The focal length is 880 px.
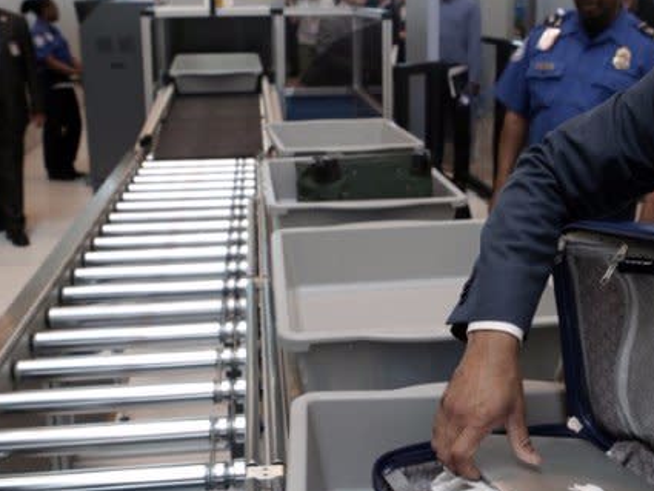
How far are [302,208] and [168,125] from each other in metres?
2.42

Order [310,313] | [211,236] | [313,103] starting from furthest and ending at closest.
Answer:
1. [313,103]
2. [211,236]
3. [310,313]

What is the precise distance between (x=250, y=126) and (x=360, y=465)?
331 cm

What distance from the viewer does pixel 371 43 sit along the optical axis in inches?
197

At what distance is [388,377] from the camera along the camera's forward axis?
131 centimetres

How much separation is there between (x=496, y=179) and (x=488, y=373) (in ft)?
9.58

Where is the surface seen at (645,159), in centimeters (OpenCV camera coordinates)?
(43, -12, 117)

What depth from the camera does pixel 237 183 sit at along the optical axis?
2.96 metres

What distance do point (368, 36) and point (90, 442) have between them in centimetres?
414

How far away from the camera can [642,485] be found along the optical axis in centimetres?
99

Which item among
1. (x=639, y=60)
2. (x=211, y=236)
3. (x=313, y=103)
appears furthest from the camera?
(x=313, y=103)

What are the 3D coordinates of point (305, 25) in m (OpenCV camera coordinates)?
(-0.13, -1.37, 5.45)

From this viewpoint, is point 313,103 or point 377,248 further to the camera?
point 313,103

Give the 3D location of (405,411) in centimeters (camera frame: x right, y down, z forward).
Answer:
(10, 21, 114)

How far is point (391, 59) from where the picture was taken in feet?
15.8

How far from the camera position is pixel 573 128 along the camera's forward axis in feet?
3.89

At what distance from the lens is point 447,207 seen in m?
2.20

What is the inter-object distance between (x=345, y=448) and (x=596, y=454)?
12.4 inches

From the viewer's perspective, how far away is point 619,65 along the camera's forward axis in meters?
3.12

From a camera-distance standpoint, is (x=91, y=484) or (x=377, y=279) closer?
(x=91, y=484)

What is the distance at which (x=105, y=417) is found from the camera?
3233 millimetres

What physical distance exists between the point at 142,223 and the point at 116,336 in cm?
81

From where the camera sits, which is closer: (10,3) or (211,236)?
(211,236)
